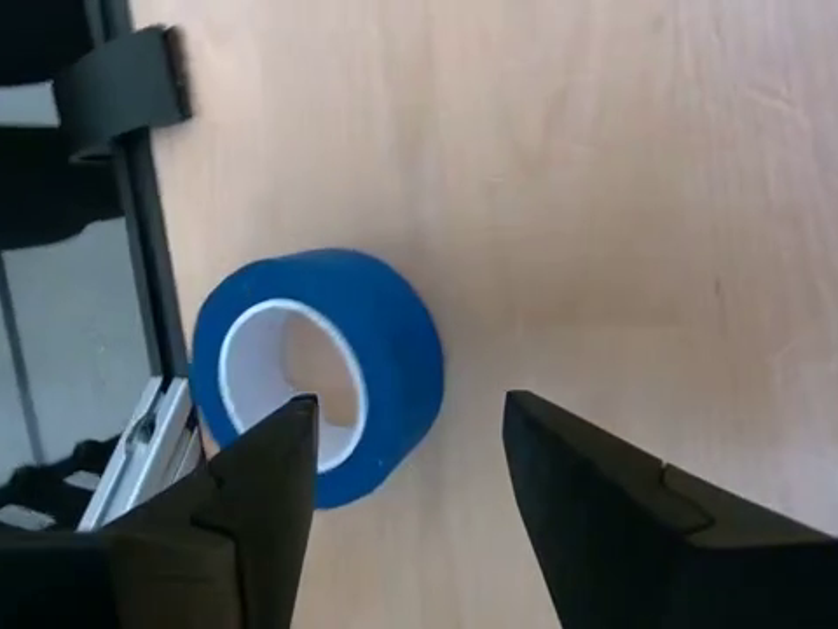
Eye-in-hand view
Q1. In the left-right direction, how far is the black frame rail at pixel (135, 262) from the fingers?
A1. 8.5cm left.

Q2. Before grasping the blue tape roll at pixel (320, 374), should you move the gripper right?
A2. No.

Q3. Up or down from the gripper's aim in the wrist cam: how far to the black frame rail at pixel (135, 262)?
A3. 0.7cm up.

Q4. Forward distance along the gripper's axis, fingertips to the blue tape roll at pixel (320, 374)?
A4. 4.8cm.

